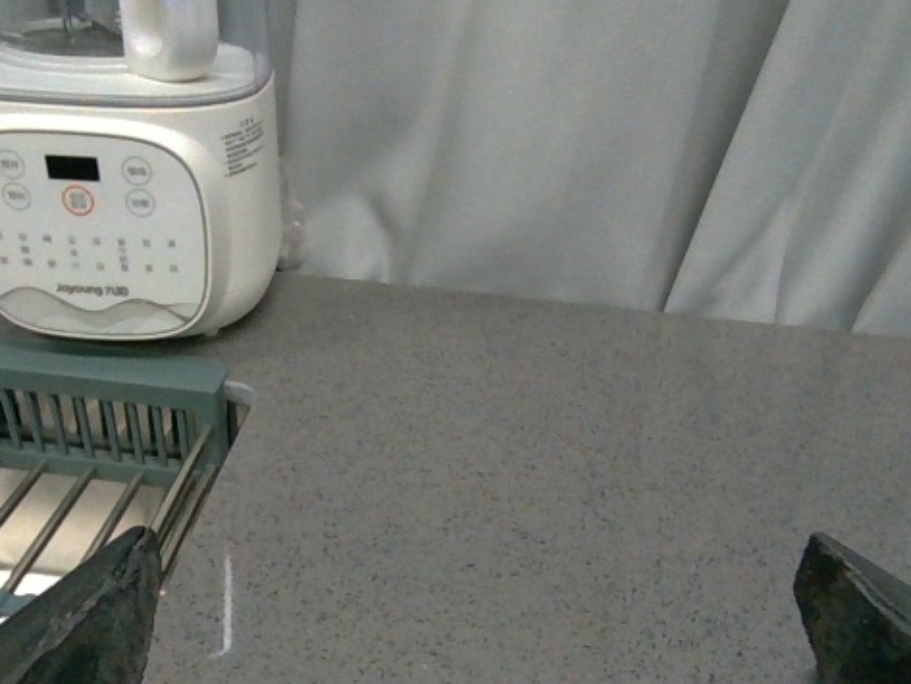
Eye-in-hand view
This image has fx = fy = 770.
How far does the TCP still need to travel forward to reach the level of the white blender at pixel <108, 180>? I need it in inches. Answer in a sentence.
The gripper's remaining advance to be level with the white blender at pixel <108, 180> is 15.0 in.
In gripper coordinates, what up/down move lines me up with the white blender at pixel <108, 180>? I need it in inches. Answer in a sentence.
The gripper's vertical error to the white blender at pixel <108, 180>, expressed in its own frame, is 1.6 in down.
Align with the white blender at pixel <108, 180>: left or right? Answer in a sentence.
To line up with the white blender at pixel <108, 180>, the gripper must shift left.
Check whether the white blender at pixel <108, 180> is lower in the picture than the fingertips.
No.
